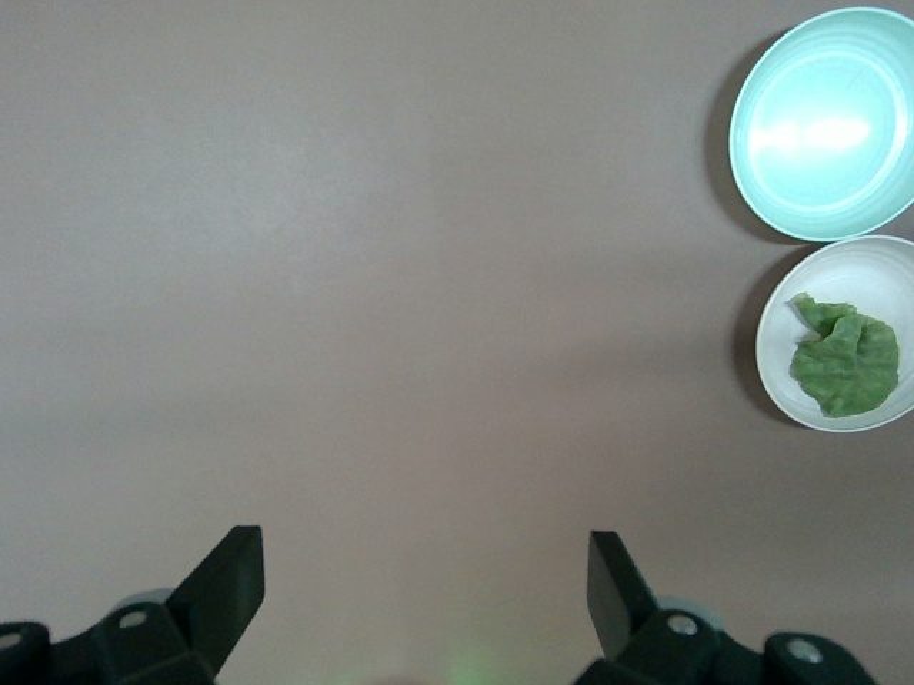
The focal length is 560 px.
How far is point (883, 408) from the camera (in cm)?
57.0
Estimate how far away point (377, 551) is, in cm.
63.2
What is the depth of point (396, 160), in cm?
53.3
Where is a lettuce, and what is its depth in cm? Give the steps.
Location: (846, 366)
Edge pixels: (843, 303), (845, 416)
Size in pixels = √((845 − 843)² + (416 − 303)²) = 113 px
Physical size ≈ 11.9 cm
Distance = focal length × physical size ÷ size in pixels = 560 × 11.9 ÷ 113 = 59.0 cm
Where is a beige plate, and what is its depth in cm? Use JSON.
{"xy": [857, 273], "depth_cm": 54.7}
